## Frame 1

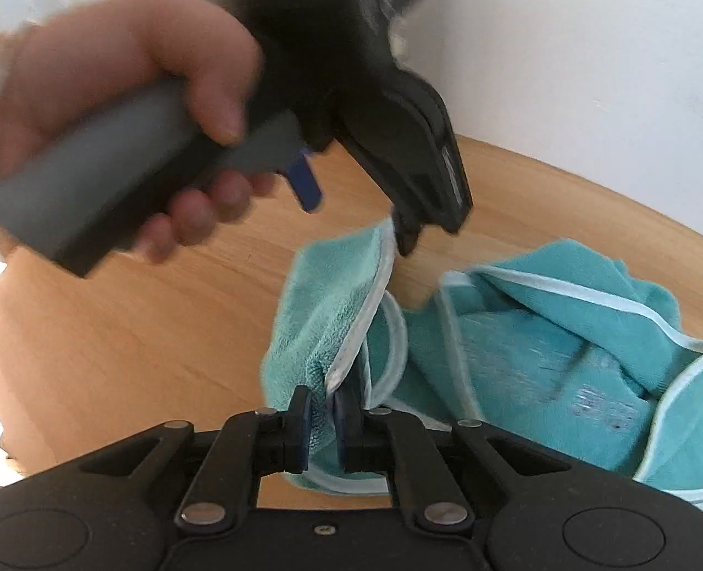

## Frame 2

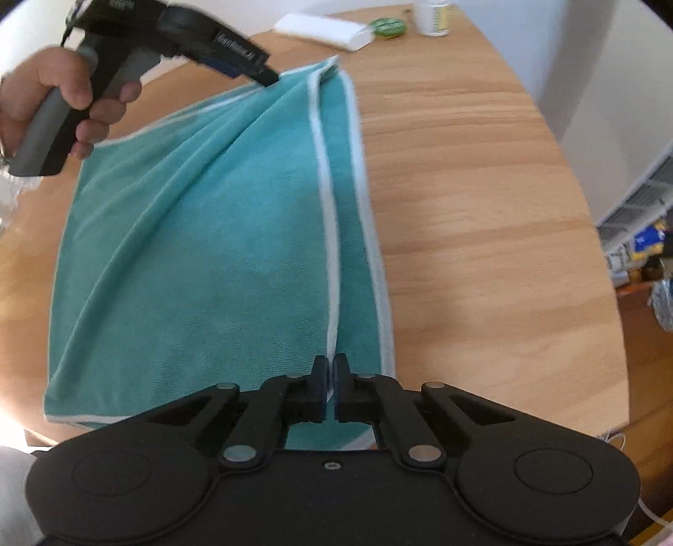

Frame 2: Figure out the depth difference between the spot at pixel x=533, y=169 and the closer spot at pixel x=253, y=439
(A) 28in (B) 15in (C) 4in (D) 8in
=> (C) 4in
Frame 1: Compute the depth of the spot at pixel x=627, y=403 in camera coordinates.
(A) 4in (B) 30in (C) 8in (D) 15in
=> (C) 8in
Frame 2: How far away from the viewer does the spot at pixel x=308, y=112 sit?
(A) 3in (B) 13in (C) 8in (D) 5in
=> (C) 8in
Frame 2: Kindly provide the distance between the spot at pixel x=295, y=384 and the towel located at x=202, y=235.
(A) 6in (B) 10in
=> (A) 6in
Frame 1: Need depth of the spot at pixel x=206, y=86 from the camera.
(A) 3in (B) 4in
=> (B) 4in
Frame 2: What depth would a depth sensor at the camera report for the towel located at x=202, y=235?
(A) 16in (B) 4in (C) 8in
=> (C) 8in
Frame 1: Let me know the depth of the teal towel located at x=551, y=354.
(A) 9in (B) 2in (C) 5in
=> (A) 9in
